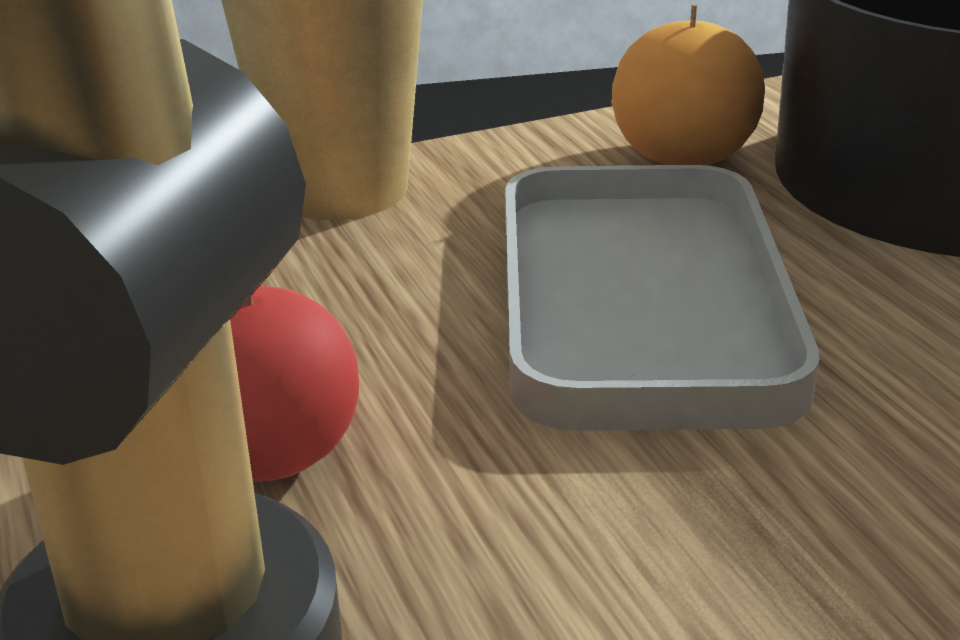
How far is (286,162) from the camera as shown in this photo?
0.921 feet

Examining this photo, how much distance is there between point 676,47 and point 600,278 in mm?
127

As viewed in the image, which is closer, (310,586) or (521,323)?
(310,586)

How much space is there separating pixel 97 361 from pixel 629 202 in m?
0.365

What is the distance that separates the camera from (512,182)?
55.5 cm

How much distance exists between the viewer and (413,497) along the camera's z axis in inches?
15.77

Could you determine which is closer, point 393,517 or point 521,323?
point 393,517

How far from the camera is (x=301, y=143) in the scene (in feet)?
1.780

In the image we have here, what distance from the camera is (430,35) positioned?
3.120m

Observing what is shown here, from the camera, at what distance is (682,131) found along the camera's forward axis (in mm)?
571

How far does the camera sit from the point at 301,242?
54.8cm

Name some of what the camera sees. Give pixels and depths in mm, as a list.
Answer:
- tray (651, 302): 494 mm

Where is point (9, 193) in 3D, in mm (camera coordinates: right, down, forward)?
(-82, -22, 222)

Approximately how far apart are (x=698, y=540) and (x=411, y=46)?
26.0 cm

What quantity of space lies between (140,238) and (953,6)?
20.46 inches

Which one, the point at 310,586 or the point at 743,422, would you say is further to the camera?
the point at 743,422

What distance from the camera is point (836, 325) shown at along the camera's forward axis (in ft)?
1.586

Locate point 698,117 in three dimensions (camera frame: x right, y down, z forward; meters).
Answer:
(0.098, -0.091, 0.567)
